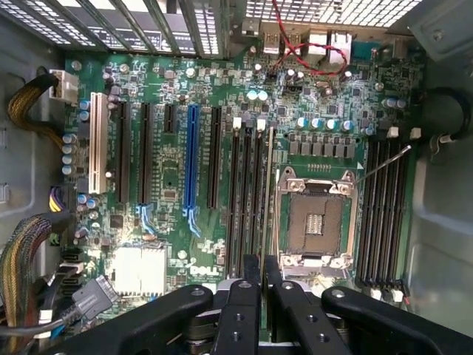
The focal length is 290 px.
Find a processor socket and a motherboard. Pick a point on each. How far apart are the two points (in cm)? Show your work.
Processor socket: pixel (316, 222), depth ≈ 26.9 cm
Motherboard: pixel (168, 171), depth ≈ 26.3 cm
Gap across the image ≈ 14.3 cm
Depth gap = 26.9 - 26.3 = 0.6 cm
Distance = √(gap across the image² + depth gap²) = √(14.3² + 0.6²) = 14.3 cm
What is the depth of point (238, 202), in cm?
26.4
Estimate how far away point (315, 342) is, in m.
0.07
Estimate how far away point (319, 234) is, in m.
0.27
